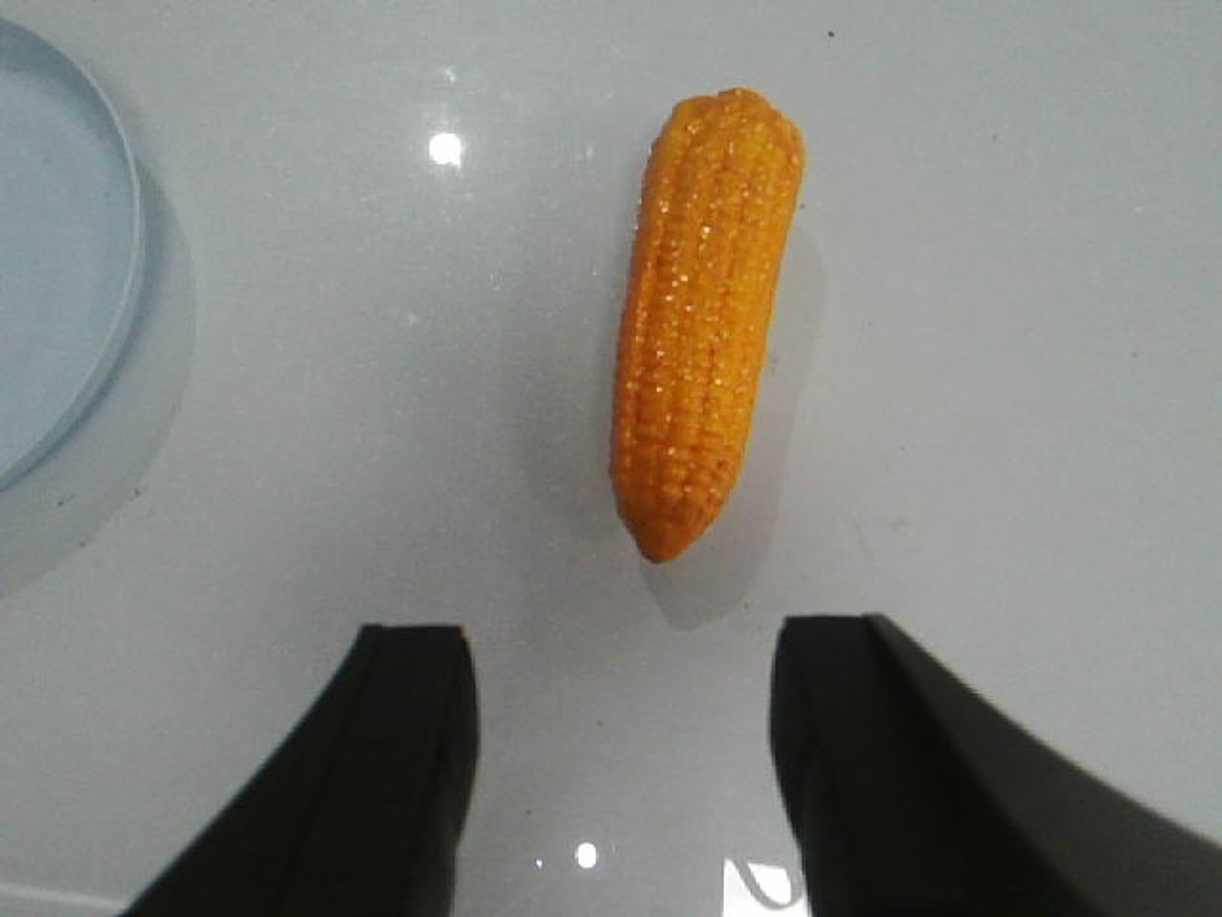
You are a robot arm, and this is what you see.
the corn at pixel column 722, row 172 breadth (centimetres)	4
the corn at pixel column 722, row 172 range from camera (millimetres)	261
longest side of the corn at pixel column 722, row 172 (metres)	0.14
